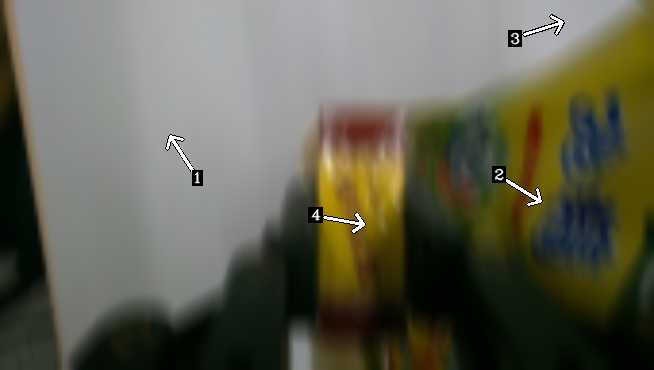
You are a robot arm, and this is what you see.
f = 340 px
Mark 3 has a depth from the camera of 24.1 cm.
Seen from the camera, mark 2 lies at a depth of 10.1 cm.
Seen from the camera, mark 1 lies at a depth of 20.9 cm.
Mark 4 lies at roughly 9.3 cm from the camera.
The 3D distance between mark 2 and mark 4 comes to 5.6 cm.
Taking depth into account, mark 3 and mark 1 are 28.4 cm apart.
